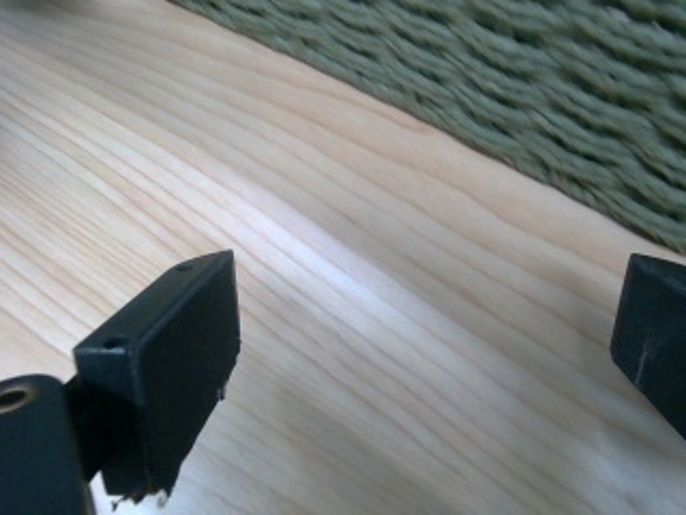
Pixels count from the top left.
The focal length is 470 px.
The distance from the camera to the point at (159,385) is 6.7cm.
In the comparison between the point at (339,209) and the point at (22,144), the closer to the camera is the point at (339,209).
Measured from the camera, the point at (127,280) is 13.6cm away.
Taking depth into account, the point at (412,136) and the point at (22,144) are 13.4cm apart.
The distance from the camera to the point at (125,166) comes out to 15.8cm.
Along the camera's viewing axis, the point at (412,136) is 15.4cm out.
The camera is separated from the point at (421,131) by 15.4cm.
The actual distance between the point at (125,166) and the point at (159,385) is close to 11.2cm.
